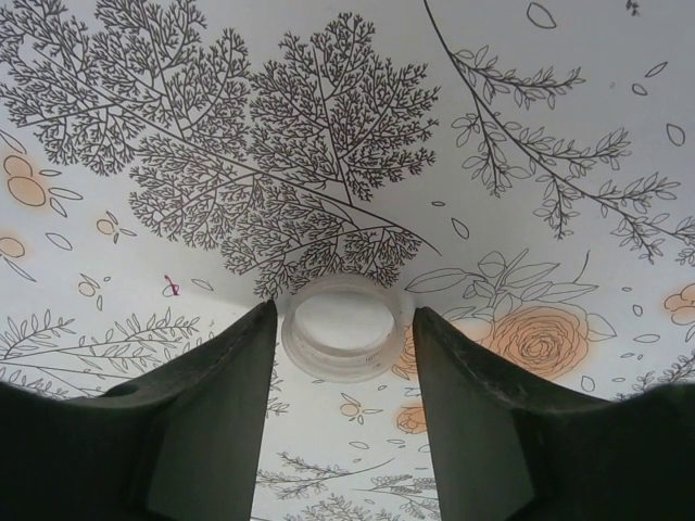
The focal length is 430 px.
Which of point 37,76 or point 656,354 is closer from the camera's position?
point 37,76

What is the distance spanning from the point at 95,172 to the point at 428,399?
120 mm

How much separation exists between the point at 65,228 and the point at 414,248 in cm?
11.3

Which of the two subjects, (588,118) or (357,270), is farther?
(357,270)

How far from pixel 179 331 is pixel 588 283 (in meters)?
0.146

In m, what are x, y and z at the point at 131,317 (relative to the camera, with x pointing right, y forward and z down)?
(-0.080, 0.156, 0.022)

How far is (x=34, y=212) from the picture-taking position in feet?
0.443

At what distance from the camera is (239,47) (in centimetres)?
10.9

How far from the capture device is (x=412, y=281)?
144 millimetres

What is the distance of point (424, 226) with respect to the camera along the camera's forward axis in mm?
134

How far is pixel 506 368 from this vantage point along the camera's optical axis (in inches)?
3.53

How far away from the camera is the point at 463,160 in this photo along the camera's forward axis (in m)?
0.123

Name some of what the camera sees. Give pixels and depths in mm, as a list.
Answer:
- white bottle cap [342, 329]: 154 mm

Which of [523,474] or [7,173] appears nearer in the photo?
[523,474]

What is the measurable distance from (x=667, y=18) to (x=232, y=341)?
0.132m

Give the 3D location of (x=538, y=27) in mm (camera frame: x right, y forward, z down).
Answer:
(47, 105, -57)

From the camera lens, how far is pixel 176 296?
15.1 cm

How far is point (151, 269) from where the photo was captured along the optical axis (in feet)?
0.476
